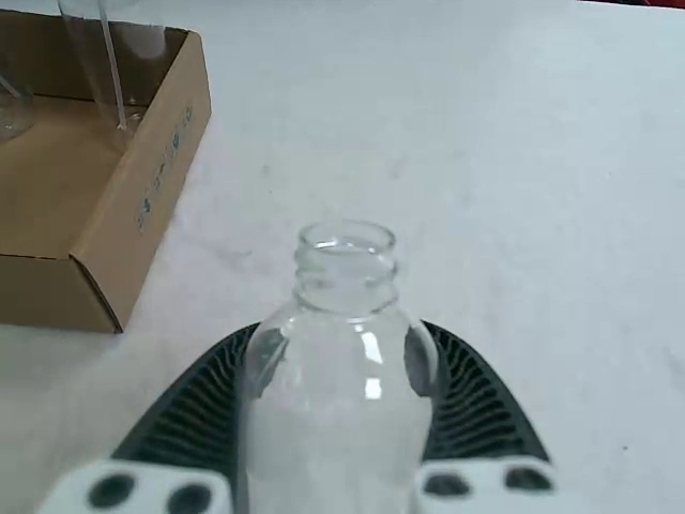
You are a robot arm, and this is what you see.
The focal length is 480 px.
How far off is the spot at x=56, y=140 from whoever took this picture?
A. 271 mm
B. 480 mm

A

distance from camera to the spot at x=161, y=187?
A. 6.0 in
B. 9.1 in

B

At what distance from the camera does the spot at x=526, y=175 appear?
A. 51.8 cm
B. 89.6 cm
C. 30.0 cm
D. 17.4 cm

C

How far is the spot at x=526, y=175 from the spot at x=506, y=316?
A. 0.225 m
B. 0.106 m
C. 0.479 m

B

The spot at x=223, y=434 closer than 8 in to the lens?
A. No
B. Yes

B

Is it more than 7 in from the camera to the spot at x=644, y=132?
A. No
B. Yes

B

